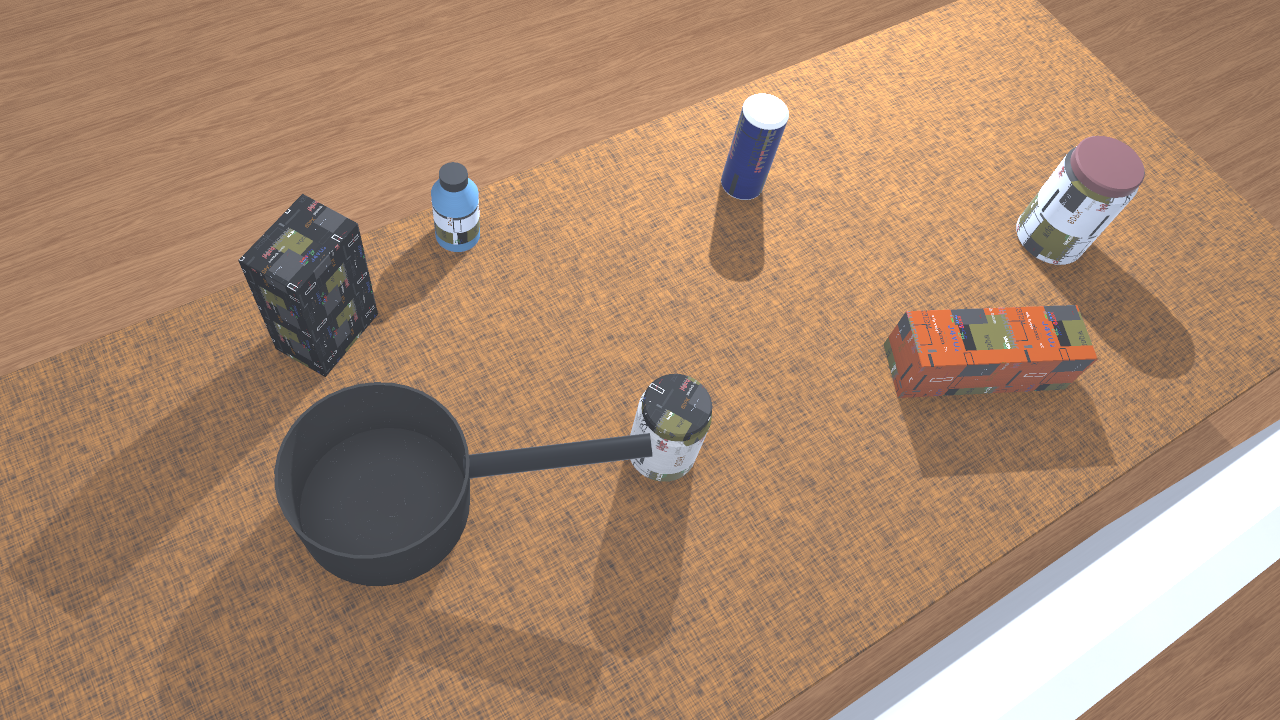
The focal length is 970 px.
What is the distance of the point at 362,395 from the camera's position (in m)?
0.918

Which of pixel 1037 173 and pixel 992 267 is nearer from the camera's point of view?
pixel 992 267

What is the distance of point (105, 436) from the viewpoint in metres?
0.948

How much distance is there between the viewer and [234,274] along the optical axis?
1849mm

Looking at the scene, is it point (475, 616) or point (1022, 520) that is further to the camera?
point (1022, 520)

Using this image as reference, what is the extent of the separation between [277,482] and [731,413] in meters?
0.463

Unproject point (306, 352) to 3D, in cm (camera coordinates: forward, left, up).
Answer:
(97.5, 33.6, 0.8)

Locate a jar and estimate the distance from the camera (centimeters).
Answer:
(672, 425), 90.1 centimeters

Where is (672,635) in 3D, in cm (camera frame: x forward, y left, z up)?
(92.1, -3.1, -26.2)

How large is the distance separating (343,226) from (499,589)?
1.221 feet

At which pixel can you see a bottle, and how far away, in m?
[455,208], 1.034 m

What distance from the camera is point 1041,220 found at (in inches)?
45.50

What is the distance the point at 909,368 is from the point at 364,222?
1265 mm

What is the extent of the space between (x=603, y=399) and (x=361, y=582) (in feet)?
1.002

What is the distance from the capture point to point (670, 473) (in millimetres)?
971

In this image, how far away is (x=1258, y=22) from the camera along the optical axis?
2592 mm

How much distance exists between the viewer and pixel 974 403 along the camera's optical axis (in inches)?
42.78

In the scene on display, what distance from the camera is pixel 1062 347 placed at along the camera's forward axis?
3.434ft
